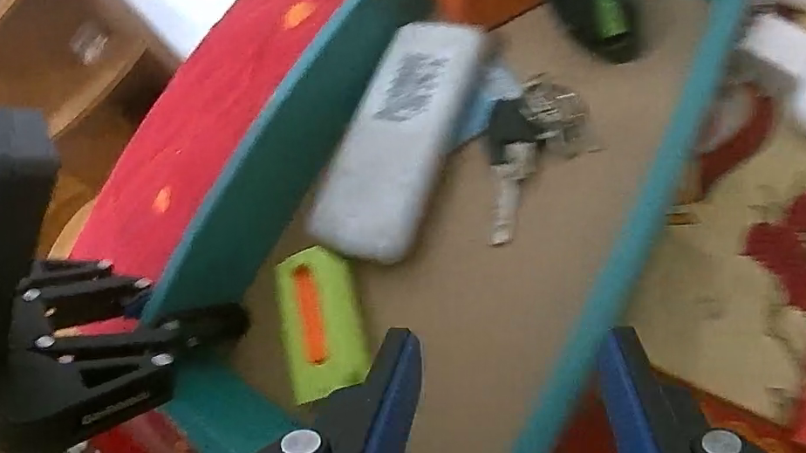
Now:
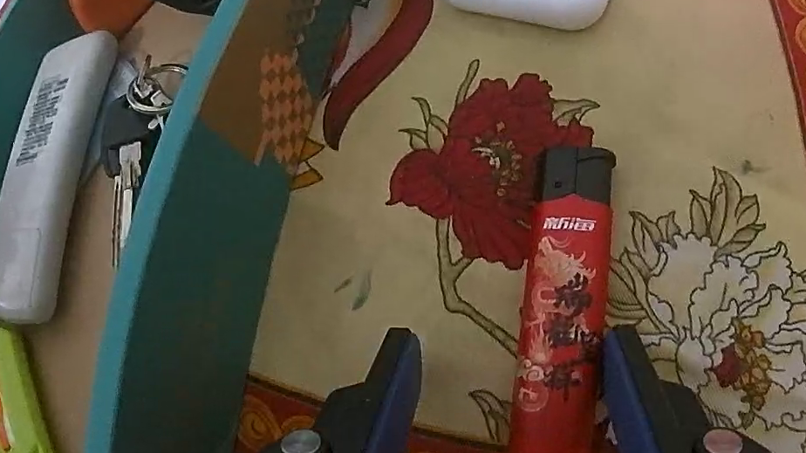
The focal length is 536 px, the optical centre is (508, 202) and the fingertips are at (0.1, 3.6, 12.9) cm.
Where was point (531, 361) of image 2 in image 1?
out of view
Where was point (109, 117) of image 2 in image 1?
[494, 111]
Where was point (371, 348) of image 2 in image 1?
[715, 348]
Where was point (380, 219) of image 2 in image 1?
[732, 263]
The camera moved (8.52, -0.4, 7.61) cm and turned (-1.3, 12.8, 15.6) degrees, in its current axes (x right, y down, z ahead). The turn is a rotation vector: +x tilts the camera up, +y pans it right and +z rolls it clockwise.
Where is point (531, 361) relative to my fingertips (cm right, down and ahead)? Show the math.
In image 1: out of view, so can't triangulate
Estimated depth ~ 12.1 cm
Right of the camera = (x - centre x) * depth / focal length = (531 - 508) * 12.1 / 536 = 0.5 cm
Down from the camera = (y - centre y) * depth / focal length = (361 - 202) * 12.1 / 536 = 3.6 cm
Offset = (right, down, depth) - fingertips = (0.5, 3.6, 12.1) - (0.1, 3.6, 12.9) = (0.4, 0.0, -0.8) cm
Between the fingers? yes
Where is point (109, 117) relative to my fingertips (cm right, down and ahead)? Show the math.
In image 1: (494, 111)
Lens distortion: too large to triangulate
Estimated depth ~ 16.4 cm
Right of the camera ~ -15.5 cm
Down from the camera ~ -3.3 cm
Offset = (right, down, depth) - fingertips = (-15.5, -3.3, 16.4) - (0.1, 3.6, 12.9) = (-15.6, -6.9, 3.5) cm
Between the fingers? no
